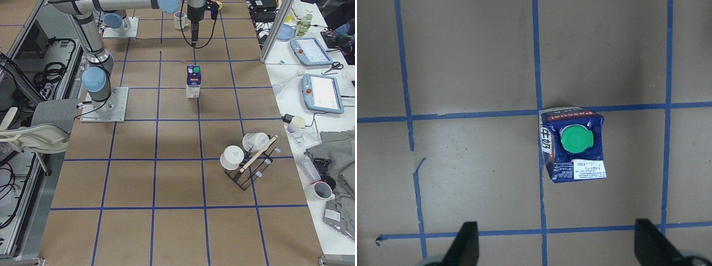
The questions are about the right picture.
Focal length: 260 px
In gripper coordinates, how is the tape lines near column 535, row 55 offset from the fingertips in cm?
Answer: The move is 1.3 cm to the left, 16.3 cm up and 32.6 cm forward.
